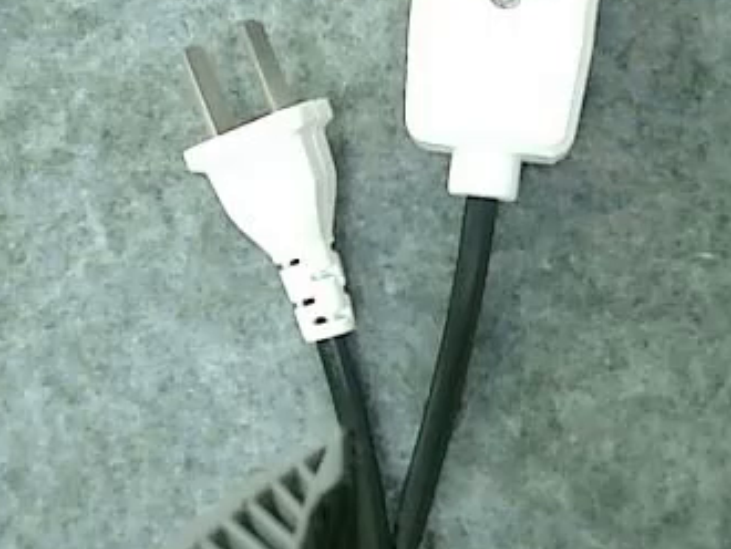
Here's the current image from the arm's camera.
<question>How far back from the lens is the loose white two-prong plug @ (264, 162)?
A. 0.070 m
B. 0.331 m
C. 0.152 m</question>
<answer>C. 0.152 m</answer>
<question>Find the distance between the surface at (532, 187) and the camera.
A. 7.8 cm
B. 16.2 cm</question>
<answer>B. 16.2 cm</answer>
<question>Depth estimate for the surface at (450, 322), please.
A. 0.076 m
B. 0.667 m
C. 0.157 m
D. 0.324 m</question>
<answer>C. 0.157 m</answer>
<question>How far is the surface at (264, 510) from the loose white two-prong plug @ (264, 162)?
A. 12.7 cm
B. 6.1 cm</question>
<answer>B. 6.1 cm</answer>
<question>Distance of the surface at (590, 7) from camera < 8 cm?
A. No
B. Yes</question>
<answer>A. No</answer>
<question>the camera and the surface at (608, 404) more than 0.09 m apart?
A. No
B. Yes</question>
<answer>B. Yes</answer>
